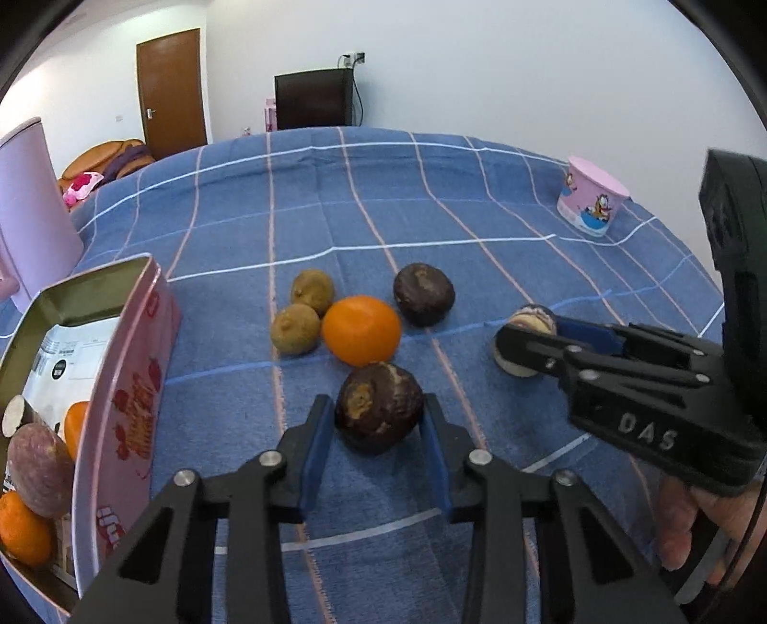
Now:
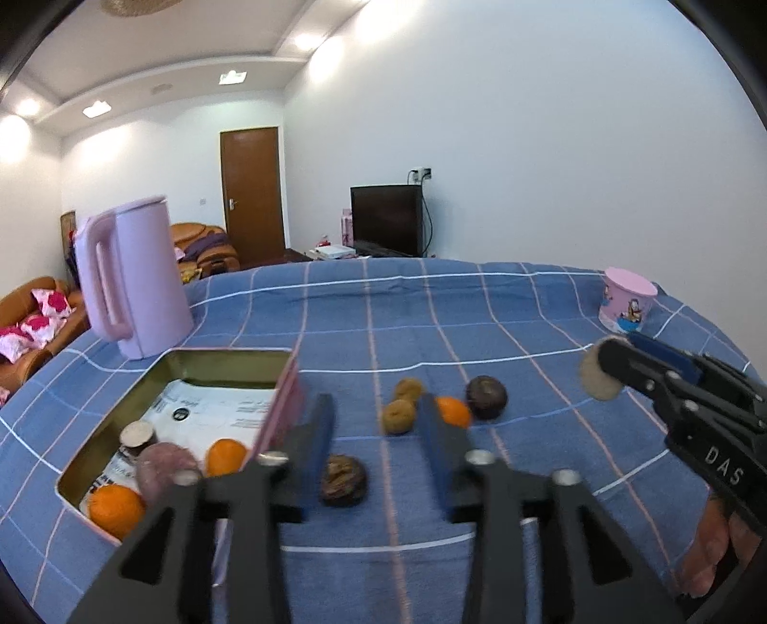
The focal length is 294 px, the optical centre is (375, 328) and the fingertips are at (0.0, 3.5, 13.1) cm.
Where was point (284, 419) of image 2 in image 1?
[140, 352]
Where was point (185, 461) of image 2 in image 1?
[42, 448]
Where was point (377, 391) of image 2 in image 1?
[271, 292]
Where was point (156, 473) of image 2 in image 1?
[20, 474]
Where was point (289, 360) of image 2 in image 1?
[145, 268]
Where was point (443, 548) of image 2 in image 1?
[374, 541]
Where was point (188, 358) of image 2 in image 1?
[63, 294]
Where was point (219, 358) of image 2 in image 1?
[98, 282]
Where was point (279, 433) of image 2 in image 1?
[129, 376]
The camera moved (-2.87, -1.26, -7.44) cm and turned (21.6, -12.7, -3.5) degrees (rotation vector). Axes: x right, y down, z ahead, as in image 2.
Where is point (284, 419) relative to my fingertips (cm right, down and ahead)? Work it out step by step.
Match in image 1: (140, 352)
Lens distortion: too large to triangulate
Estimated depth: about 19.8 cm
Right of the camera: about -6.5 cm
Down from the camera: about 6.6 cm
Offset = (right, down, depth) - fingertips = (-6.5, 6.6, 19.8) - (0.0, 3.5, 13.1) = (-6.5, 3.1, 6.7) cm
Between the fingers? no
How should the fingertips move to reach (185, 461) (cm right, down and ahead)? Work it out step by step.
Match in image 1: (42, 448)
Lens distortion: too large to triangulate
Estimated depth: about 14.1 cm
Right of the camera: about -11.8 cm
Down from the camera: about 8.3 cm
Offset = (right, down, depth) - fingertips = (-11.8, 8.3, 14.1) - (0.0, 3.5, 13.1) = (-11.8, 4.8, 1.0) cm
Between the fingers? no
